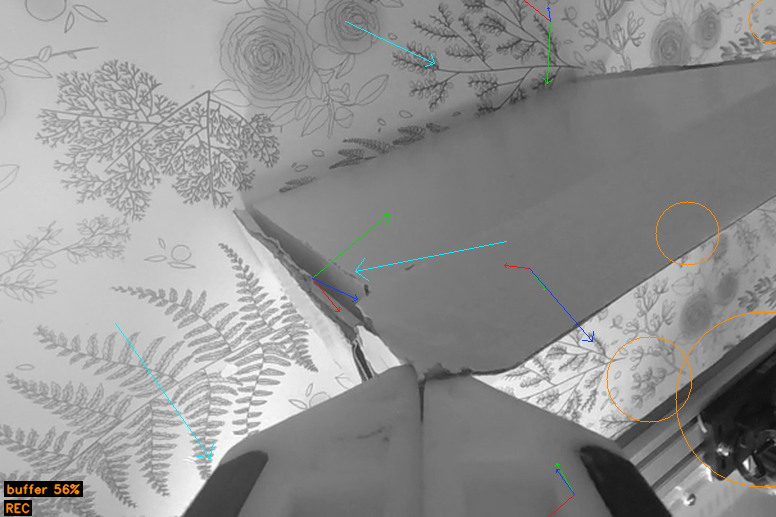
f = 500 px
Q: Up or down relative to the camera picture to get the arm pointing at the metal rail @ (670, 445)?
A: Down from the camera's view.
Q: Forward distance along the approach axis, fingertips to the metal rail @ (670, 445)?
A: It's 205 mm.
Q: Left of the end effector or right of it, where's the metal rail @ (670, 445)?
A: The answer is right.
